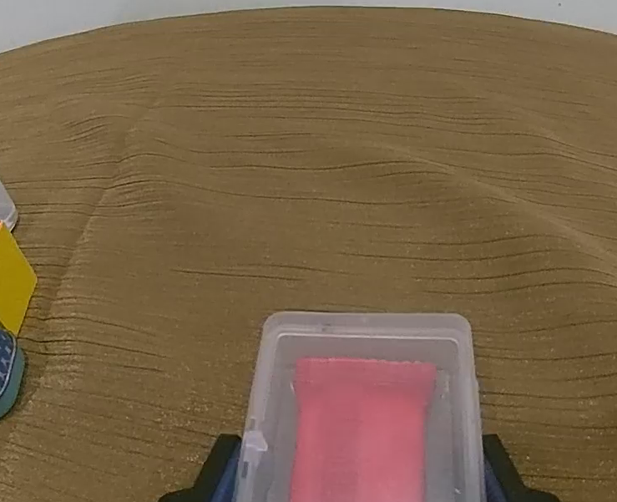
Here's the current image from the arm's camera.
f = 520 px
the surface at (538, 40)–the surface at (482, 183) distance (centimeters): 18.2
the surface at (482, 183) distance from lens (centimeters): 17.4
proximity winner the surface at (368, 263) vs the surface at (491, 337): surface at (491, 337)
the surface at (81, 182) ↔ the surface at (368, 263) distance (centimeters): 12.8
